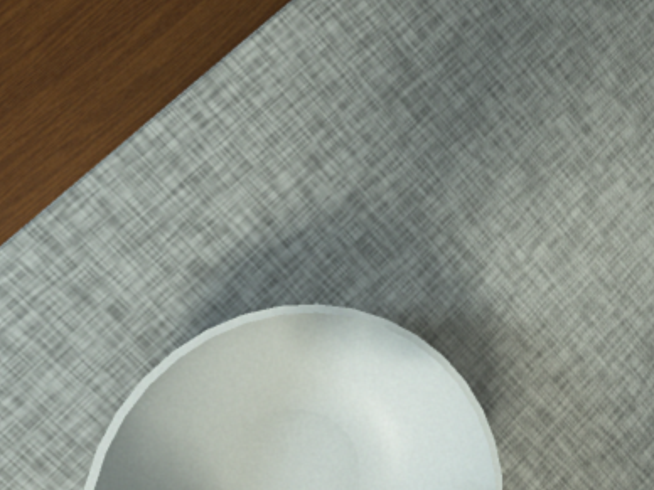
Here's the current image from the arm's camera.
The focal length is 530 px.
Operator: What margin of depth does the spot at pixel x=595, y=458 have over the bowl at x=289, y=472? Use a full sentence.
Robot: The range offset of the spot at pixel x=595, y=458 beyond the bowl at x=289, y=472 is 1.4 inches.
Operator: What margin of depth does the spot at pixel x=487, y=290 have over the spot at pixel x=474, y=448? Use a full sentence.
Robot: The range offset of the spot at pixel x=487, y=290 beyond the spot at pixel x=474, y=448 is 1.9 inches.
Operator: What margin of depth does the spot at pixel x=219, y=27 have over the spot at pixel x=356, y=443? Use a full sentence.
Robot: The range offset of the spot at pixel x=219, y=27 beyond the spot at pixel x=356, y=443 is 35.3 inches.
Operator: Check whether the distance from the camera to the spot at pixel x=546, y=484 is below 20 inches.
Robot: yes
